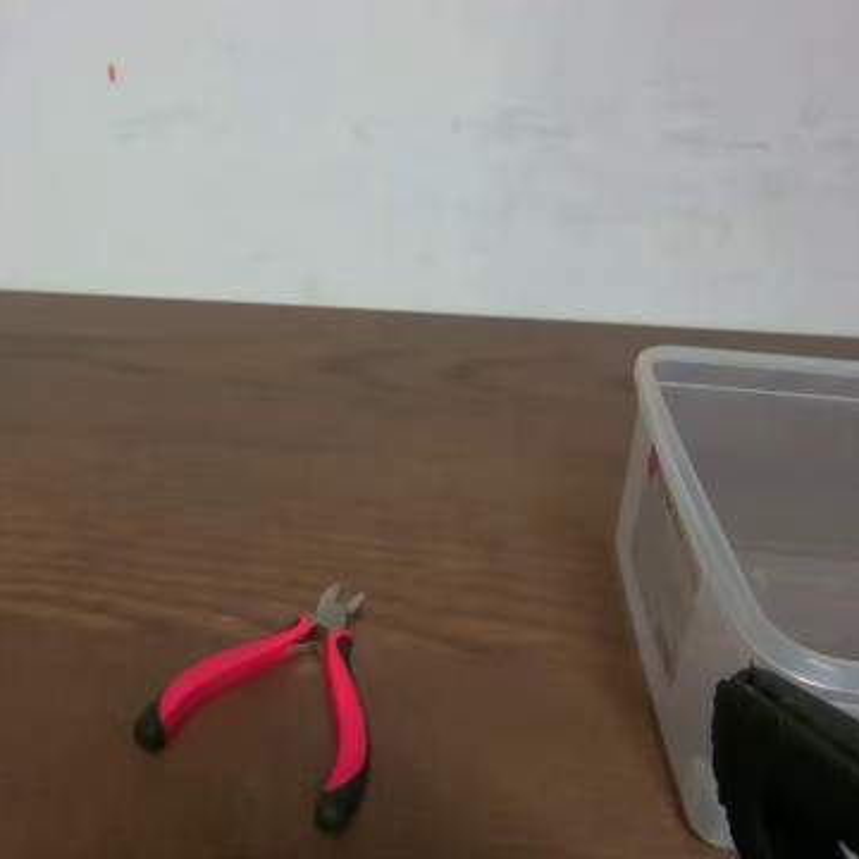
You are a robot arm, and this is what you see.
[request] Sideways adjustment for the container located at (857, 523)?
[A] right 24.6 cm
[B] left 24.6 cm
[reply] [A]
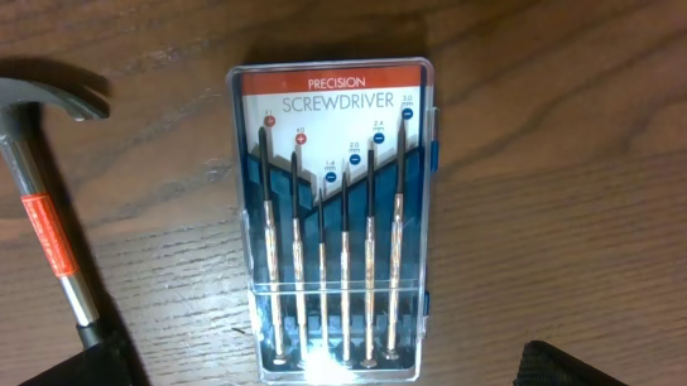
[request] Sideways adjustment for the screwdriver-set case located at (337, 117)?
[reply] Right 0.7 cm
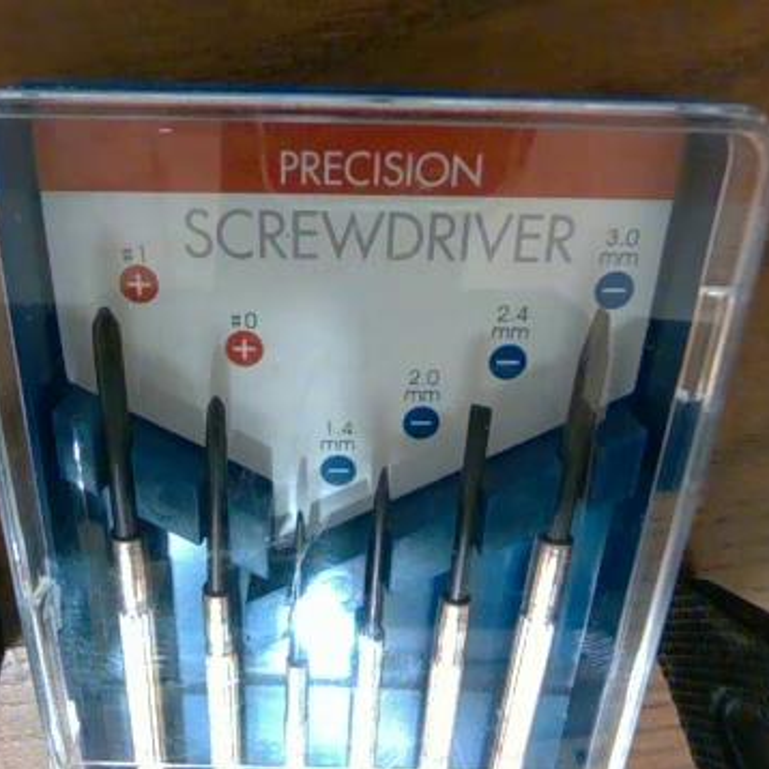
[request] Sideways adjustment for the screwdriver-set case located at (357, 312)?
[reply] Right 0.4 cm
